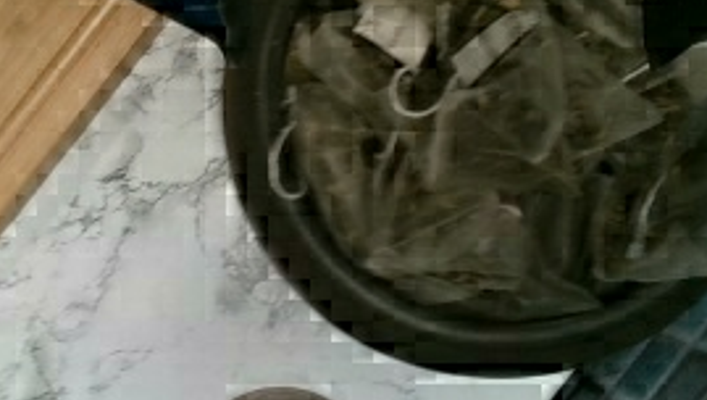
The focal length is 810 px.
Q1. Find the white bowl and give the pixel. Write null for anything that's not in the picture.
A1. null

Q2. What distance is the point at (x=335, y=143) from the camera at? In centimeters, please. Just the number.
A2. 22

